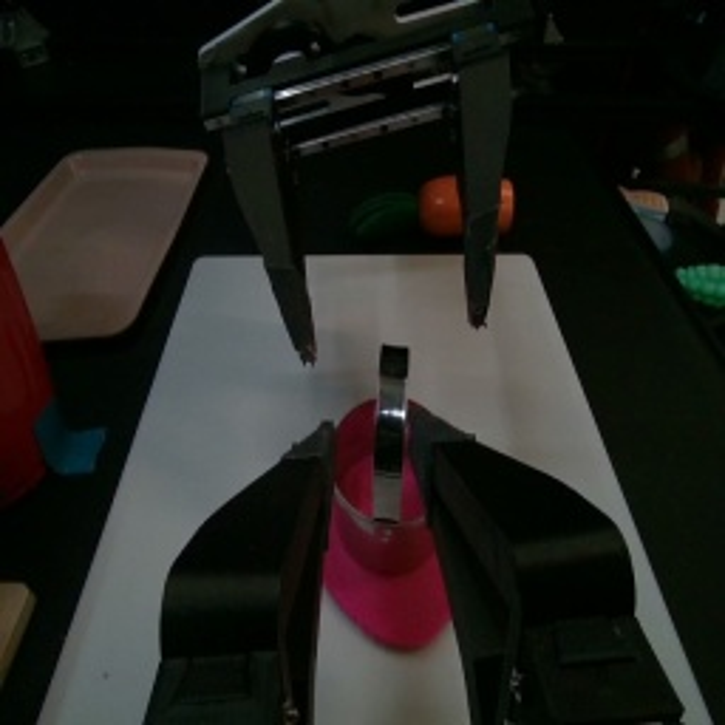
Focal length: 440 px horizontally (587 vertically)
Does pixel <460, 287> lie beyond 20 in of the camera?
no
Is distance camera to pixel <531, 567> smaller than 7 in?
yes
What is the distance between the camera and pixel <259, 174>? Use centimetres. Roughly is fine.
About 18 cm from the camera.
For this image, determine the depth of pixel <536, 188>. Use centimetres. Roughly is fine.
I'd say 42 cm.
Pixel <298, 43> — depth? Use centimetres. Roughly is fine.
Close to 18 cm.
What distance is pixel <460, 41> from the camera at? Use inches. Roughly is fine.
Maybe 7 in.
